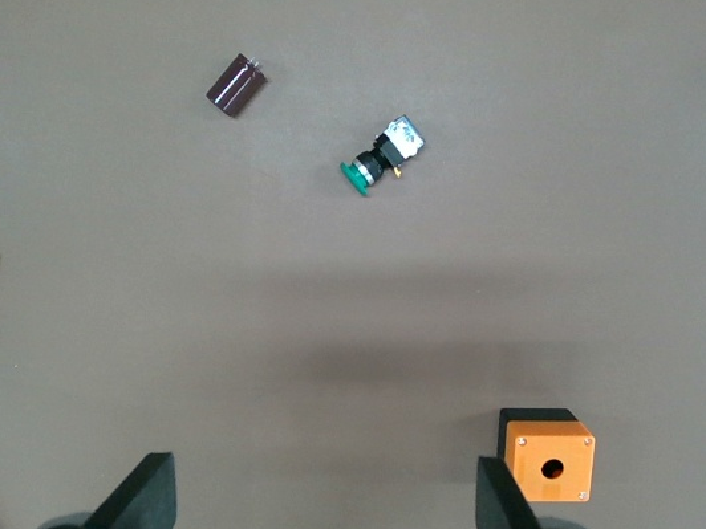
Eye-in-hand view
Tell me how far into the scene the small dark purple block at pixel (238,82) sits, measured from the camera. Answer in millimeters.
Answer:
479mm
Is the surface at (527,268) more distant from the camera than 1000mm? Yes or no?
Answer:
no
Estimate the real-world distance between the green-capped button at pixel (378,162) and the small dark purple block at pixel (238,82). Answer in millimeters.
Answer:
149mm
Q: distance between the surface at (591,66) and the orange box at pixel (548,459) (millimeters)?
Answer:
381mm
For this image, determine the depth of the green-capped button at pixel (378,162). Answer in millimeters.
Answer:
489mm
